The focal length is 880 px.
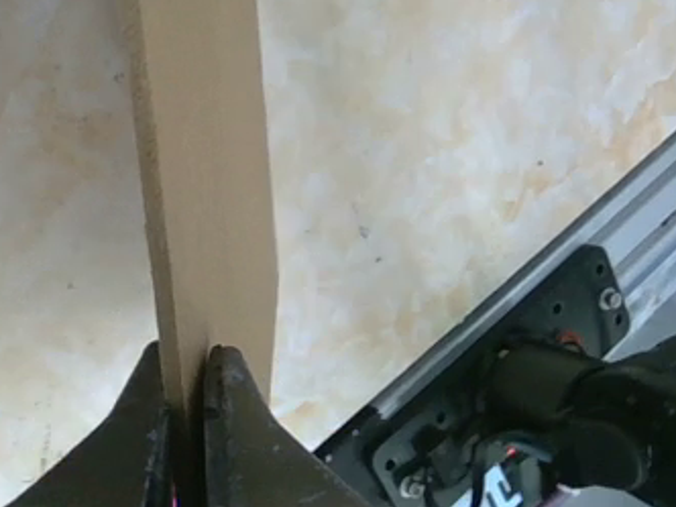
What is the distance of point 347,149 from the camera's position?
0.45 metres

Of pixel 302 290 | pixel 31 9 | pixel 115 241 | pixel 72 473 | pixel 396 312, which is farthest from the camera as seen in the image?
pixel 396 312

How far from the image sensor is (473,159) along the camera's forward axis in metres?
0.50

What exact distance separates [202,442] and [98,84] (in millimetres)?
297

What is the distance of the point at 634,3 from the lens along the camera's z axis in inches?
21.78

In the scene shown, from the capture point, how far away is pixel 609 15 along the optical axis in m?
0.54

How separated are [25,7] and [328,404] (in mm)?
253

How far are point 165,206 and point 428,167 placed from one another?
15.03 inches

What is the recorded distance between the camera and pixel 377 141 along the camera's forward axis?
1.509 ft

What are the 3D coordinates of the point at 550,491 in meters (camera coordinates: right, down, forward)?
(0.133, 0.153, 0.590)

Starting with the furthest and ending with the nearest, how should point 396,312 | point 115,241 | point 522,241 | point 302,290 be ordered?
point 522,241
point 396,312
point 302,290
point 115,241

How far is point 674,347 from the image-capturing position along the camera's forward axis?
0.45 m

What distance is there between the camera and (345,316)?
469mm

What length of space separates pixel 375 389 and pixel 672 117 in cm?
26.9

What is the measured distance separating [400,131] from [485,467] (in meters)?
0.21

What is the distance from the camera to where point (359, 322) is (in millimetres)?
475

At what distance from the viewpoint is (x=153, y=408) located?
110mm

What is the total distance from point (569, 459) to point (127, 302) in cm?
22.9

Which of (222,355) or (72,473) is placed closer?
(72,473)

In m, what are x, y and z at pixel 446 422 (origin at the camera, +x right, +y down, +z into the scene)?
(0.059, 0.095, 0.511)

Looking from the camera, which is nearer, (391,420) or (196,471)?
(196,471)

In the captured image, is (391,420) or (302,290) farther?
(391,420)

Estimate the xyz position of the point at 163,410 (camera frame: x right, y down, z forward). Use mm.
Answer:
(-22, 20, 109)
